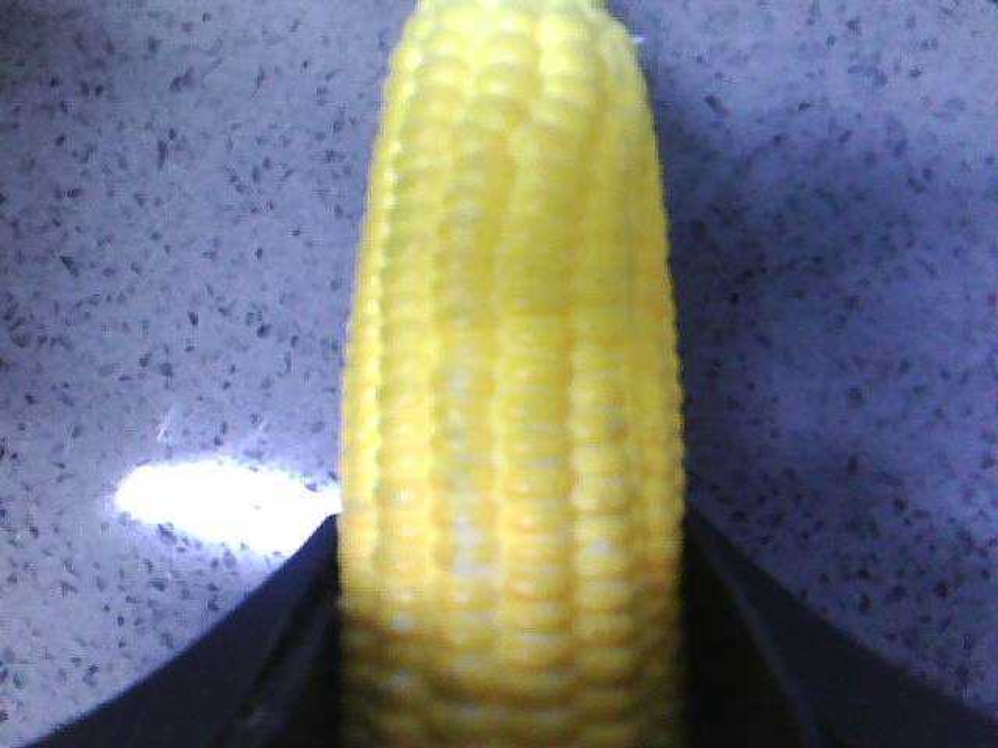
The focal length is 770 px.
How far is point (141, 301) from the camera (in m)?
0.139
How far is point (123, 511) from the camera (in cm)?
13.6
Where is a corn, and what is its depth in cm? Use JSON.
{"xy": [510, 518], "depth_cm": 7.7}
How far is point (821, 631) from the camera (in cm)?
7.4
